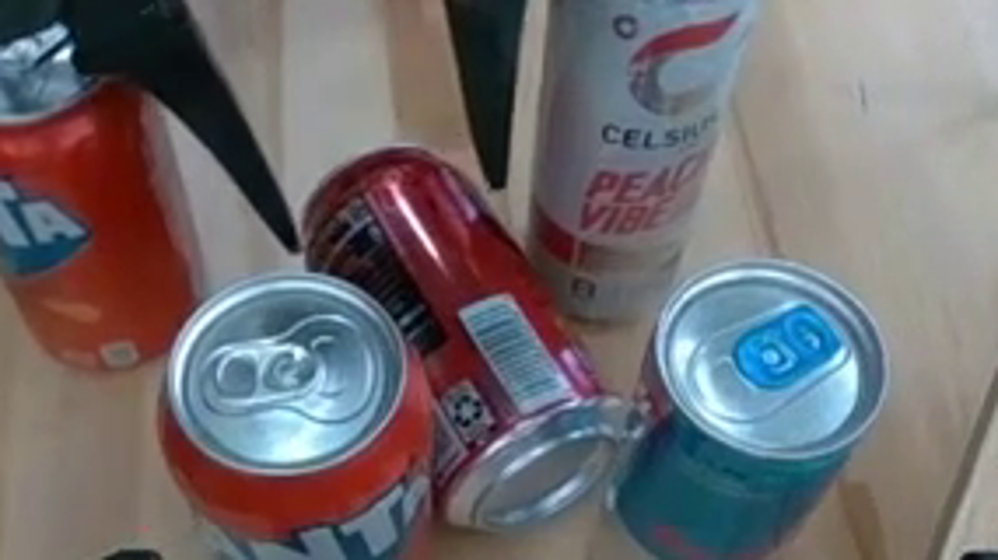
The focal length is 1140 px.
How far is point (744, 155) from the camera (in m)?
0.456
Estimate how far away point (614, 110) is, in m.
0.318
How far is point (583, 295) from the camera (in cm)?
39.3
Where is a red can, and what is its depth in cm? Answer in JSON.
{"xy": [404, 232], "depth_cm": 35.0}
